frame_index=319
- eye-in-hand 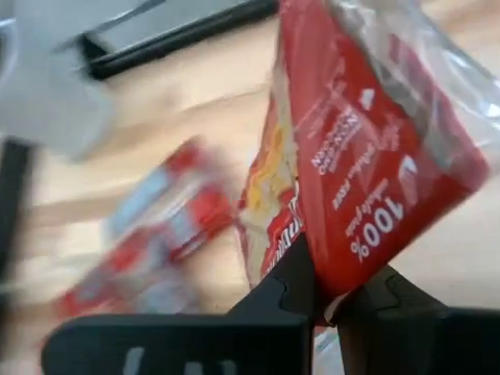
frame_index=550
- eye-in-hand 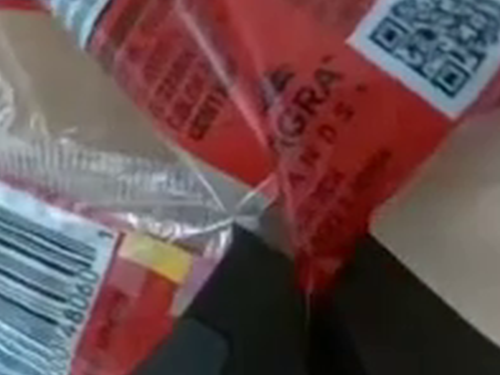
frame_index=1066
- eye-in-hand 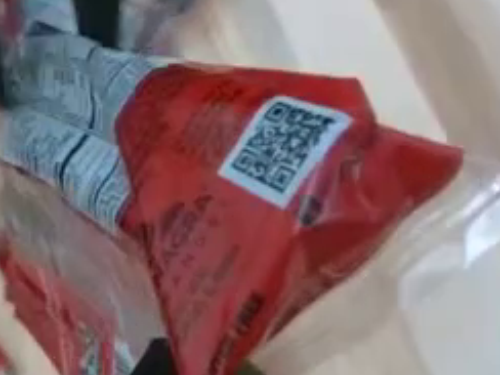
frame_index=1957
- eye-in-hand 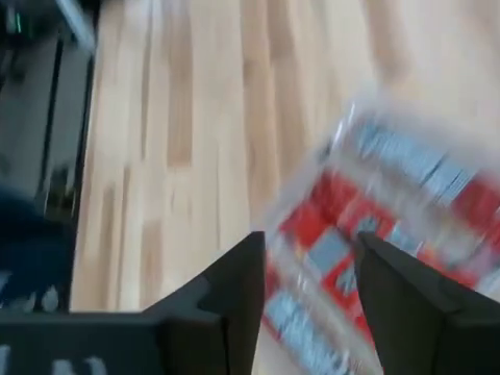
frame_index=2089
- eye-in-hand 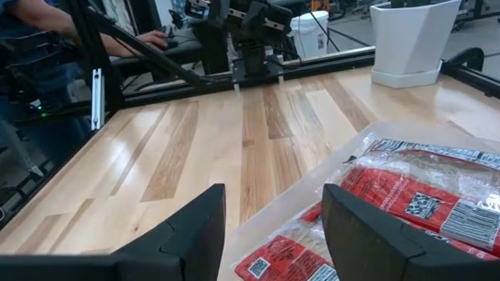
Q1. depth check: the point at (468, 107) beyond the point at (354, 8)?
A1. no

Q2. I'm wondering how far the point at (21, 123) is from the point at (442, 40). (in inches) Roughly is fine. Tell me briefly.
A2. Around 38 inches.

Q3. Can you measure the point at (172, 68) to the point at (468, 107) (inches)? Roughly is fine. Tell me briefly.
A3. Approximately 23 inches.

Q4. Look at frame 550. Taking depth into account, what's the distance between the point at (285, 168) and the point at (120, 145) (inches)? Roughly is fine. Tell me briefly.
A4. Approximately 1 inch.

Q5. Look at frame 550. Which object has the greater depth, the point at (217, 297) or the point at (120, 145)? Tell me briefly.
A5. I think the point at (120, 145).

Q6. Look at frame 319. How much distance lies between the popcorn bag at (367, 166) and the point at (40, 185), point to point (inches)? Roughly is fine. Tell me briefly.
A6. Around 23 inches, point to point.

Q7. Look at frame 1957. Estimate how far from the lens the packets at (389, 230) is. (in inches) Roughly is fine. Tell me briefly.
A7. Maybe 10 inches.

